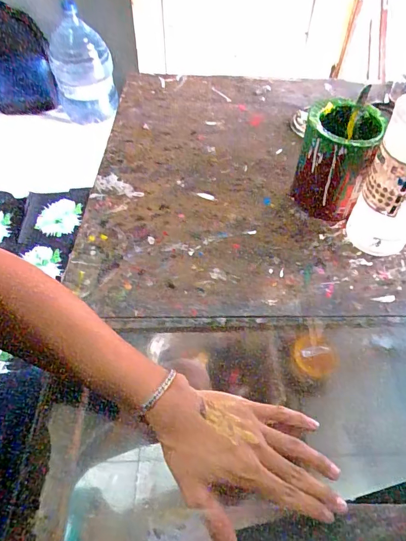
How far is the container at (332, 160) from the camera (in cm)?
57.6
